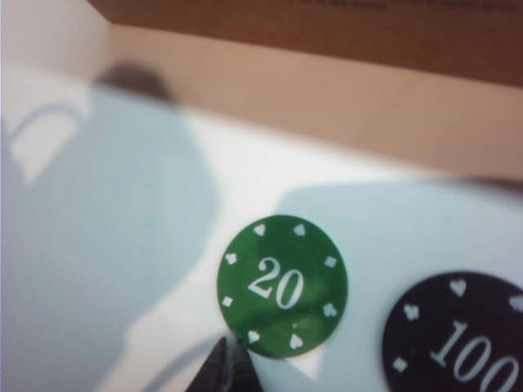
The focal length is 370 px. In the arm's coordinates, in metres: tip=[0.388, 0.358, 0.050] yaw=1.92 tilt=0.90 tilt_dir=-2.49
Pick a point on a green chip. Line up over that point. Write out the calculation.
Green chip: at (282, 273)
Where the gripper would land: (243, 337)
Gap right in the image ≈ 0.011 m
Gap up in the image ≈ 0.016 m
Image right, in the arm's axes = (cos(yaw), sin(yaw)) = (cos(1.92), sin(1.92)) = (-0.342, 0.940)
Image up, in the arm's axes = (-sin(yaw), cos(yaw)) = (-0.940, -0.342)
Move = gap right * image right + gap up * image up = 0.011 * (-0.342, 0.940) + 0.016 * (-0.940, -0.342) = (-0.019, 0.005) m
New position = tip + move = (0.388, 0.358) + (-0.019, 0.005) = (0.369, 0.363) m
Length of the move = sqrt((-0.019)^2 + 0.005^2) = 0.01965 m
Lined up before the move (within 0.02 m)? 0.01965 < 0.02, so yes
